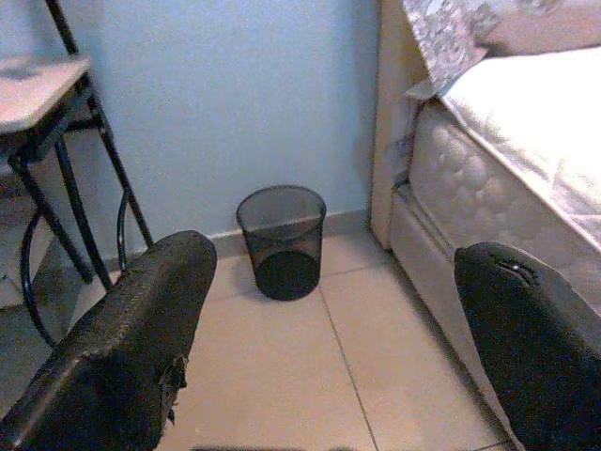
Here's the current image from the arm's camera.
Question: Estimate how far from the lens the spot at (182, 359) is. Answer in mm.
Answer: 77 millimetres

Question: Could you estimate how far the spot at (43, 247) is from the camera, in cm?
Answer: 92.4 centimetres

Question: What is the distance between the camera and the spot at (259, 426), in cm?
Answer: 82.6 centimetres

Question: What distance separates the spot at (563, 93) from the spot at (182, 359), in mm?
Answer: 811 millimetres

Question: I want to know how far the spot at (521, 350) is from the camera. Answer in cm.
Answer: 7.3 centimetres

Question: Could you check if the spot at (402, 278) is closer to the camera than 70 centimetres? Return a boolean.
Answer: false

